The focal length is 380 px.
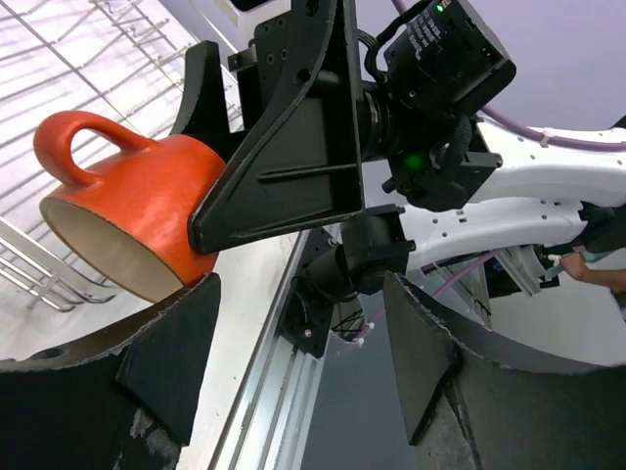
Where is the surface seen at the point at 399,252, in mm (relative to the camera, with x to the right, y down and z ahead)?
(87, 15, 413)

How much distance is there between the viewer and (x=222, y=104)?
0.723 feet

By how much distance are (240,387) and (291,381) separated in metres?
0.067

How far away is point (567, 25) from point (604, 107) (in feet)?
0.469

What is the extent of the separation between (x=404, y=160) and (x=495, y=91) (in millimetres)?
76

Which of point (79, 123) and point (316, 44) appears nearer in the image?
point (79, 123)

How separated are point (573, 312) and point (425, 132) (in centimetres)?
274.6

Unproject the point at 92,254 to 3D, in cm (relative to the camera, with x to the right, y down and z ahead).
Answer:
(-9.5, 0.7, 15.8)

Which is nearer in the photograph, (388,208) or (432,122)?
(432,122)

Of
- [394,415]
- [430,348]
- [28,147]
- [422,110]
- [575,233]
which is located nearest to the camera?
[430,348]

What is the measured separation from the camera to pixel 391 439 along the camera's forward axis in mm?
511

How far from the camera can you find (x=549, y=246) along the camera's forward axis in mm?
436

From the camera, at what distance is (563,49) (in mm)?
551

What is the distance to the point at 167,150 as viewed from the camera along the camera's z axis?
0.148 meters

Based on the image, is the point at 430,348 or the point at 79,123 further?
the point at 79,123

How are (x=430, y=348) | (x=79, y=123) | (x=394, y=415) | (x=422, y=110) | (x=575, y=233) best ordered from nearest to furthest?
1. (x=430, y=348)
2. (x=79, y=123)
3. (x=422, y=110)
4. (x=575, y=233)
5. (x=394, y=415)

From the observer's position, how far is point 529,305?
2.639 meters

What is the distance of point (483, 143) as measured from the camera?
12.45 inches

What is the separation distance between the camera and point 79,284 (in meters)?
0.210

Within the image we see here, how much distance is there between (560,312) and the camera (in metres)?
2.497

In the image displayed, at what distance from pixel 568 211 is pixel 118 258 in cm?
42.1

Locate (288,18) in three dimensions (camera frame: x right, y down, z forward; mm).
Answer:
(-16, -110, 189)

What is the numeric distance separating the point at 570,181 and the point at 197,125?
1.052 ft
